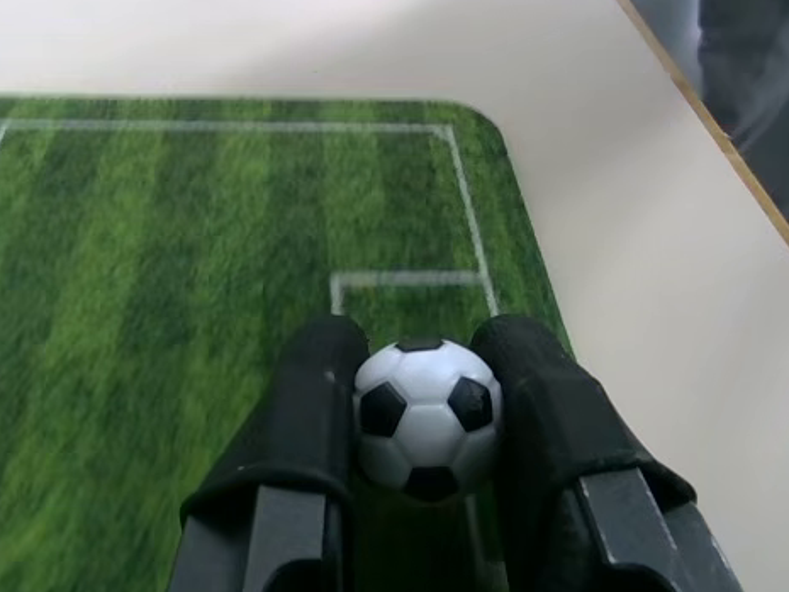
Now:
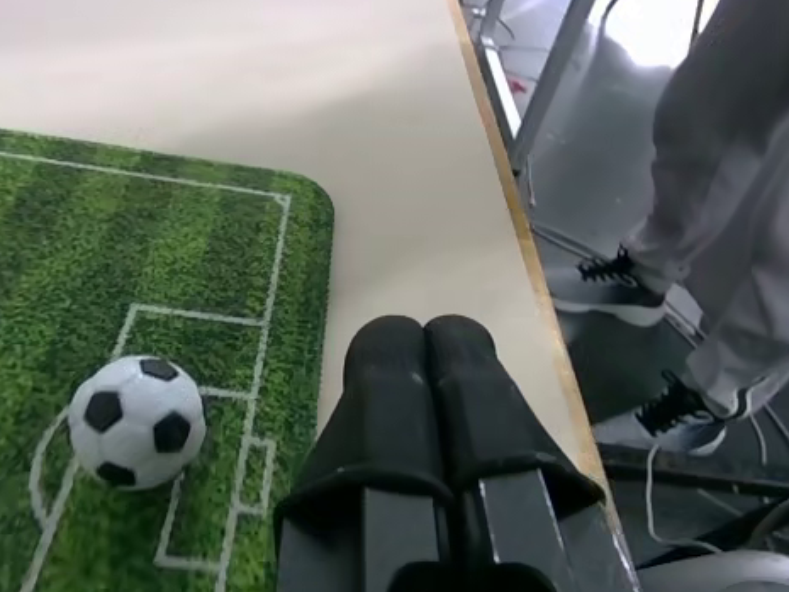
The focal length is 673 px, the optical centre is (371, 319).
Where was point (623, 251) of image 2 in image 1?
hidden
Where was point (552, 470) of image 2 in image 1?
on the gripper
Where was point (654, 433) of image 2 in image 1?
hidden
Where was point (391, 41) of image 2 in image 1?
out of view
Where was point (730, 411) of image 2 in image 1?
out of view
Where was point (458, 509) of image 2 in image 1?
on the gripper
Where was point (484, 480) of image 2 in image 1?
on the gripper
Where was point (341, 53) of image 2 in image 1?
out of view
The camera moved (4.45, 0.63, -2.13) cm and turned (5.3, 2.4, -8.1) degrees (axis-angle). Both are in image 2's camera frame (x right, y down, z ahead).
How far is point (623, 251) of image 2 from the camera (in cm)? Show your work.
Same point in image 1: hidden, so can't triangulate
Depth by eye: about 117.8 cm
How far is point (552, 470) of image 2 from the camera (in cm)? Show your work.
Same point in image 1: it moves with the camera, so can't triangulate
Depth by eye: about 6.8 cm
